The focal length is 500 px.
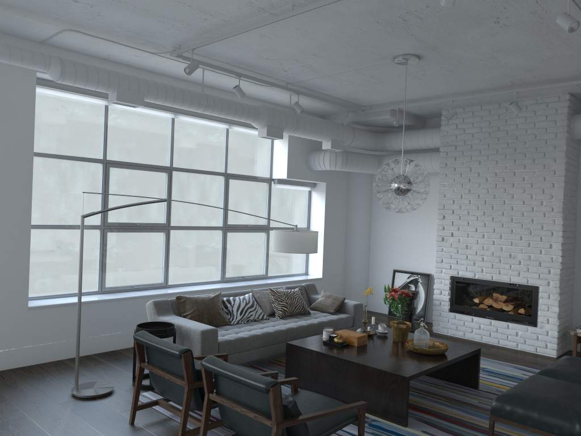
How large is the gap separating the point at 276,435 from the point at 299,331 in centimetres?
272

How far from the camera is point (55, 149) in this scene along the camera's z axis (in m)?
18.3

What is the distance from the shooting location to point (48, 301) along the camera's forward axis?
5.35 m

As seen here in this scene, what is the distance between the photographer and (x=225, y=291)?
6.85 m

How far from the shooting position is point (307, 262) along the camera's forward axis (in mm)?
8532

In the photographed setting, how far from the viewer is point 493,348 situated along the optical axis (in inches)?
254

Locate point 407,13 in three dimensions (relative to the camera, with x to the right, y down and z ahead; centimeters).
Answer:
(91, -160, 393)

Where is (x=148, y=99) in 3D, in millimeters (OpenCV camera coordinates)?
(-1461, -1226, 5192)

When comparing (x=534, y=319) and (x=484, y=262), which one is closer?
(x=534, y=319)

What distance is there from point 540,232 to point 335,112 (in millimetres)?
3406

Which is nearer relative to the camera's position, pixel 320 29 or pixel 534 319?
pixel 320 29

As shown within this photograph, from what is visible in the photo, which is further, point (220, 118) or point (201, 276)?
point (201, 276)

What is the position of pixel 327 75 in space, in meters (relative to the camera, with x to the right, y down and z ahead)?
(0.42, -1.63, 5.75)

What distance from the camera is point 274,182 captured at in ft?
25.7

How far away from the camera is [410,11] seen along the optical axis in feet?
12.7

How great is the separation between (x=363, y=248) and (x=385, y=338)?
145 inches

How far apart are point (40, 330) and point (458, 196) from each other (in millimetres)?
5449

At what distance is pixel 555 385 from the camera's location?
11.8 ft

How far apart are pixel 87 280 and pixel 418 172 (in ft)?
51.6

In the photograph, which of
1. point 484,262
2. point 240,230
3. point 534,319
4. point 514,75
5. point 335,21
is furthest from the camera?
point 240,230

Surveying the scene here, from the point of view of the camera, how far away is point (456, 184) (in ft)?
23.2

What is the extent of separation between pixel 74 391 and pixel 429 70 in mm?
4665

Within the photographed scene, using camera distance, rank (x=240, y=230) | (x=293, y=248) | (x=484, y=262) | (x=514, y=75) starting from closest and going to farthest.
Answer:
(x=293, y=248) < (x=514, y=75) < (x=484, y=262) < (x=240, y=230)
